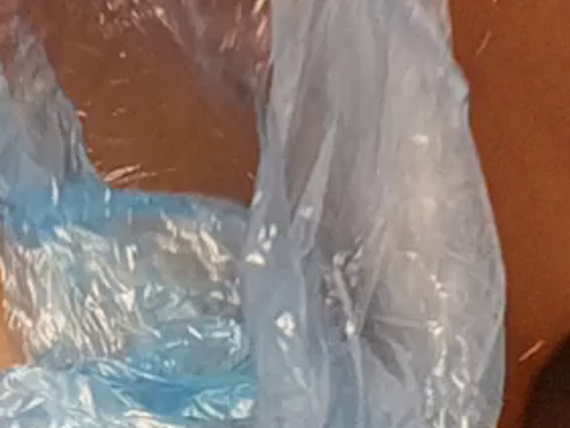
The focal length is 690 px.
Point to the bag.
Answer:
(220, 293)

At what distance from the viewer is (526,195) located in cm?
39.6

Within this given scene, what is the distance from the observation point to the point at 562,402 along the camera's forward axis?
0.347 m

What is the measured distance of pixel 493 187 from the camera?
39.9 cm

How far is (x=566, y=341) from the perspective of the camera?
1.194 ft

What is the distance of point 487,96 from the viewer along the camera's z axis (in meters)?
0.421

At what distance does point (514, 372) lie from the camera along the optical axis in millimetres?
358

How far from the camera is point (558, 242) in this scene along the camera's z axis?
1.265ft
